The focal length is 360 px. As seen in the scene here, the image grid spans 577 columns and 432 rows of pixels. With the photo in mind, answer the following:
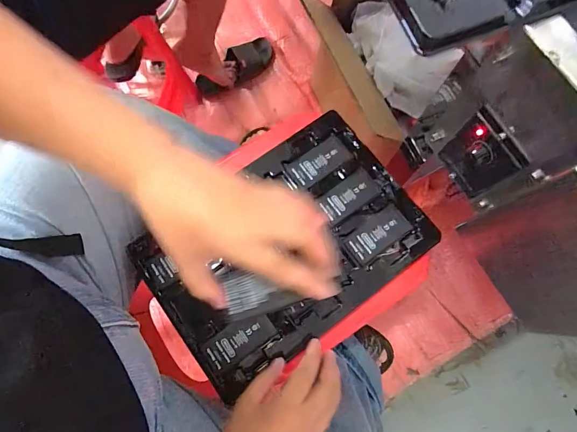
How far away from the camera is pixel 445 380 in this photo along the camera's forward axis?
89.4 centimetres

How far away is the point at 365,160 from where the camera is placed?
480 mm

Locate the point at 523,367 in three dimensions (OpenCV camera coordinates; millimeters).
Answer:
(605, 390, 914)

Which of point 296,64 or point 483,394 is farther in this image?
point 296,64

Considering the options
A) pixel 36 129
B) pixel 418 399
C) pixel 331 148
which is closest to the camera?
pixel 36 129

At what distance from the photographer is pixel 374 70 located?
2.383ft

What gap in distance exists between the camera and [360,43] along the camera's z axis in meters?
0.761

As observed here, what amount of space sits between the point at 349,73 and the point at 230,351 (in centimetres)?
69.3

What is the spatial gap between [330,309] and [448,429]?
695 mm

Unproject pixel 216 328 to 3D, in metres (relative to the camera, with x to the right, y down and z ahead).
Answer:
(-0.086, 0.135, 0.427)

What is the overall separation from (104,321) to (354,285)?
0.276 m

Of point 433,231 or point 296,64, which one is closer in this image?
point 433,231

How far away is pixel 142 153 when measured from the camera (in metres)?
0.243

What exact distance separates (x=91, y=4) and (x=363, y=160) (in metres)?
0.514

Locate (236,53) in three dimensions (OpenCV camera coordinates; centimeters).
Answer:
(-16.1, -50.4, 110.2)

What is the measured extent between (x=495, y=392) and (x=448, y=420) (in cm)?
14.5

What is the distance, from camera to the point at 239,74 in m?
1.072

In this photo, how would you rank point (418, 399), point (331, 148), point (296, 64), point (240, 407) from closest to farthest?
point (240, 407) → point (331, 148) → point (418, 399) → point (296, 64)

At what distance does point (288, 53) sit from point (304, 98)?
0.468ft

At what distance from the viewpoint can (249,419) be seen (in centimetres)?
32.4

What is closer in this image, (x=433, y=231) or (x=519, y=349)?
(x=433, y=231)

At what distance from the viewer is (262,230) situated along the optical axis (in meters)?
0.238

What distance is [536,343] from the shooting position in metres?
0.915
